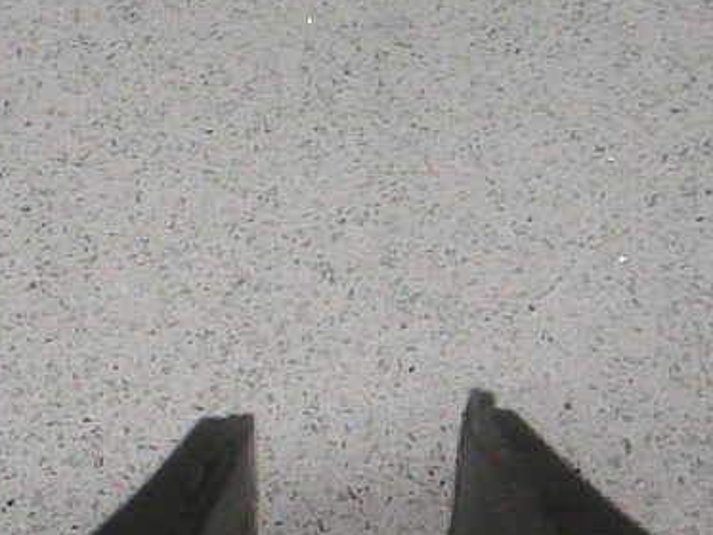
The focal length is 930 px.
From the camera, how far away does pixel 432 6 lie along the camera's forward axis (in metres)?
0.354

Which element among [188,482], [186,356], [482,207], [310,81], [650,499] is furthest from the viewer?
[310,81]

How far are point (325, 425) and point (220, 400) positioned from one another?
33mm

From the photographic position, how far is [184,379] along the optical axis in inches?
11.38

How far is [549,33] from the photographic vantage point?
34.6cm

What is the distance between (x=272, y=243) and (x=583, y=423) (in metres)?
0.114

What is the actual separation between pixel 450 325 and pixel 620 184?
3.08 inches

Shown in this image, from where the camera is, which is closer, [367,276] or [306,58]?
[367,276]

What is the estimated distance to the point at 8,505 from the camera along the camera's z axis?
0.896ft

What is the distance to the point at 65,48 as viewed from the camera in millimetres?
350

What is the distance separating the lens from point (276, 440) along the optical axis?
280 millimetres

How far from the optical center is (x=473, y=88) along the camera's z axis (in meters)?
0.336

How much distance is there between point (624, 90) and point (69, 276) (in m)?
0.201

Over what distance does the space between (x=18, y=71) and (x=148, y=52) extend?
4.8cm

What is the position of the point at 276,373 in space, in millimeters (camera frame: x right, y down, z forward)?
(-25, 33, 289)

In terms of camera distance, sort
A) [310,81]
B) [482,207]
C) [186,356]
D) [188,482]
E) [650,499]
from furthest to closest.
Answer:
[310,81]
[482,207]
[186,356]
[650,499]
[188,482]

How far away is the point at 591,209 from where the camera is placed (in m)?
0.312

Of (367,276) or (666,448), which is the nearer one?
(666,448)

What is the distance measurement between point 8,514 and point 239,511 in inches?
7.53

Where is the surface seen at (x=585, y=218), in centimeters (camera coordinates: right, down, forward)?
(7.6, -1.6, 31.0)

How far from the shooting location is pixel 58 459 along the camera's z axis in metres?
0.279

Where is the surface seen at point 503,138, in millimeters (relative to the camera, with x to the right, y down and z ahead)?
(51, -45, 326)

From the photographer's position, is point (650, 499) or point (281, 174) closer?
point (650, 499)
